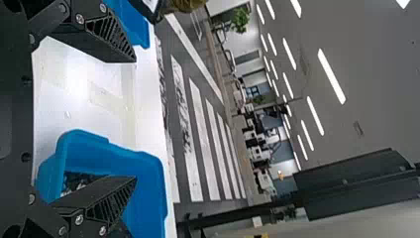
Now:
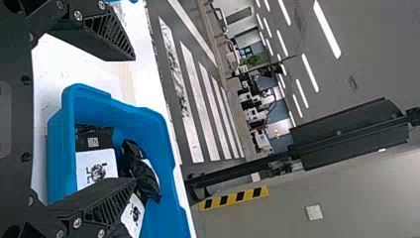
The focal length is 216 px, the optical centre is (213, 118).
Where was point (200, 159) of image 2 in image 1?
[199, 197]
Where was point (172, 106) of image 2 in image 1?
[176, 140]
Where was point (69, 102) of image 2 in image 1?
[64, 148]
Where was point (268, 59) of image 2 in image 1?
[274, 100]
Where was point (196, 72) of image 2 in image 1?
[202, 108]
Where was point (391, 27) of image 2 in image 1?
[394, 78]
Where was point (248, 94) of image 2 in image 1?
[252, 132]
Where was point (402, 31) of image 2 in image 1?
[404, 83]
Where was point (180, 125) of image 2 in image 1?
[182, 161]
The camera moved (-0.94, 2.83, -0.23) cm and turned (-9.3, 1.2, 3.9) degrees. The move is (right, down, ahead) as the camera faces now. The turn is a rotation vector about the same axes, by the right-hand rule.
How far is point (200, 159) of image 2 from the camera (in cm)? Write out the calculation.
Match in image 1: (199, 197)
Lens distortion: small
Corrected for the turn = (199, 197) rotated by (9.3, -1.2, -3.9) degrees = (199, 160)
Parallax in x = 199 - 200 = -1 px, too small to triangulate
Depth by eye ≈ 299.8 cm
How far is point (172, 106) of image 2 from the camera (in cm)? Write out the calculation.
Match in image 1: (176, 140)
Lens distortion: small
Corrected for the turn = (176, 140) rotated by (9.3, -1.2, -3.9) degrees = (172, 108)
Parallax in y = 108 - 106 = 2 px, too small to triangulate
Depth by eye ≈ 267.2 cm
